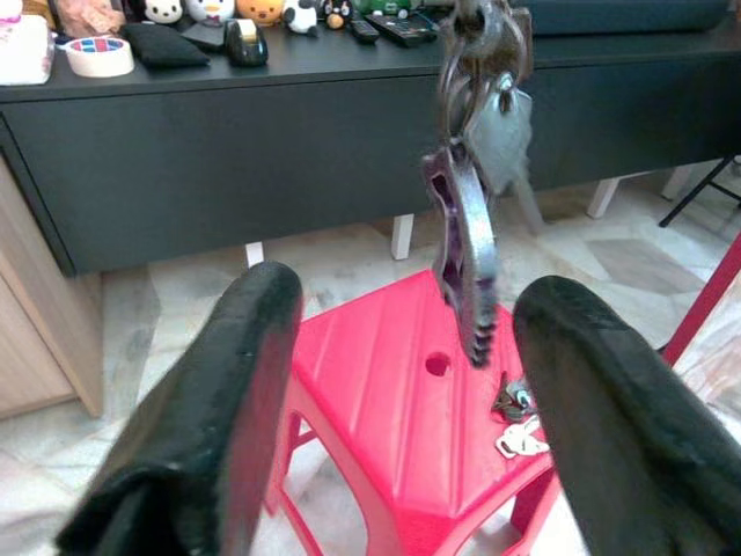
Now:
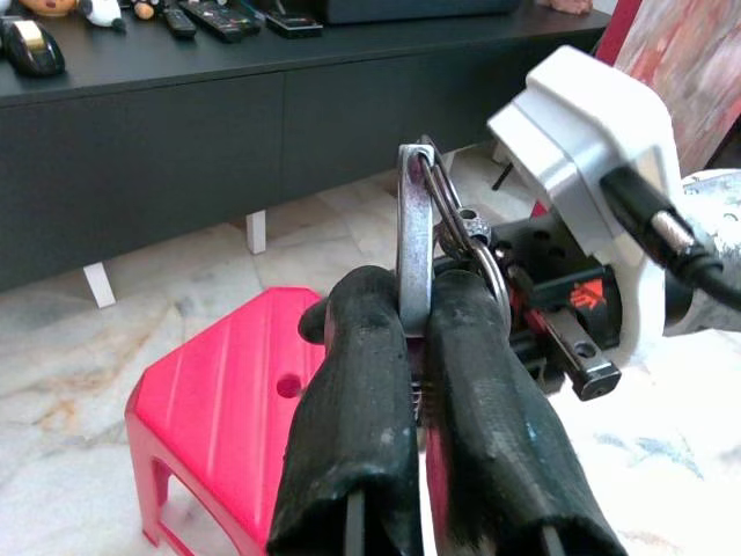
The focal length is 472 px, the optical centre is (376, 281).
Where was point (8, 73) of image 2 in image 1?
[223, 62]
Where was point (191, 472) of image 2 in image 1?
[334, 428]
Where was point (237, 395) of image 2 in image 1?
[385, 364]
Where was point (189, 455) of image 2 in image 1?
[333, 411]
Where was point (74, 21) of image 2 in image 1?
[277, 29]
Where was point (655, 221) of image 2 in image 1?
out of view
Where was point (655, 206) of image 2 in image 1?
out of view
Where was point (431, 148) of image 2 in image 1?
moved
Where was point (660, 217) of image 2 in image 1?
out of view
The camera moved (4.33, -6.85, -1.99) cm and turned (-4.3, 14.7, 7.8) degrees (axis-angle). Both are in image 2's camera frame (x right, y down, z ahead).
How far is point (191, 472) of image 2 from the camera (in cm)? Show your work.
In image 1: (334, 428)
Lens distortion: small
Without the rotation = (334, 428) rotated by (4.3, -14.7, -7.8) degrees = (228, 409)
Shift in y = 409 - 472 = -63 px
Pixels from centre = 409 - 281 = 128 px
Depth = (focal length × move down - pixels from centre × move ahead) / shift = (472 × (-6.85) - 128 × (-1.99)) / (-63) = (-3233.2 - (-254.72)) / (-63) = -2978.48 / (-63) = 47.3 cm
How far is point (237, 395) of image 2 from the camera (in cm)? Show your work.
In image 1: (385, 364)
Lens distortion: small
Without the rotation = (385, 364) rotated by (4.3, -14.7, -7.8) degrees = (272, 336)
Shift in y = 336 - 395 = -59 px
Pixels from centre = 336 - 281 = 55 px
Depth = (focal length × move down - pixels from centre × move ahead) / shift = (472 × (-6.85) - 55 × (-1.99)) / (-59) = (-3233.2 - (-109.45)) / (-59) = -3123.75 / (-59) = 52.9 cm
